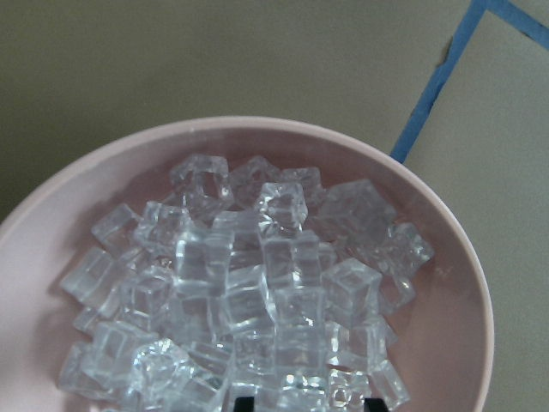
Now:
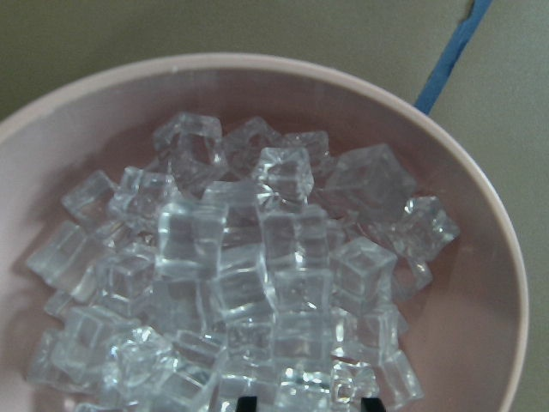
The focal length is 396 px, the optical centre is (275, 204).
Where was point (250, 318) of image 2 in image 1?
[254, 331]
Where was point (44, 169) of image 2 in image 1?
[80, 205]
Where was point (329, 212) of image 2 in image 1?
[323, 236]
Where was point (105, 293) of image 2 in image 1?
[127, 309]
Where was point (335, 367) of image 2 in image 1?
[332, 375]
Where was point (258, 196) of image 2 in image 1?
[260, 224]
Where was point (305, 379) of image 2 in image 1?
[304, 384]
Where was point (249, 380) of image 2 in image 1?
[256, 387]
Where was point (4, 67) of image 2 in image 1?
[40, 114]
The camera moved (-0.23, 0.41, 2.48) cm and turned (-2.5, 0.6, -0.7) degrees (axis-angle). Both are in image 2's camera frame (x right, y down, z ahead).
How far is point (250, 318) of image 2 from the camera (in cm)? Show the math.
Same point in image 1: (254, 331)
Lens distortion: small
Corrected for the turn = (254, 331) rotated by (2.5, -0.6, 0.7) degrees = (249, 312)
Parallax in y = 312 − 318 = -6 px, too small to triangulate
Estimated depth ≈ 15.7 cm
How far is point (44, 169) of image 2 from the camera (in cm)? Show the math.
Same point in image 1: (80, 205)
Lens distortion: small
Corrected for the turn = (80, 205) rotated by (2.5, -0.6, 0.7) degrees = (75, 185)
Parallax in x = 75 − 44 = 31 px
Pixels from centre = 75 − 275 = -200 px
Depth = (focal length × move right − pixels from centre × move ahead) ÷ parallax = (396 × (-0.23) − (-200) × 2.48) ÷ 31 = (-91.08 − (-496)) ÷ 31 = 404.92 ÷ 31 = 13.1 cm
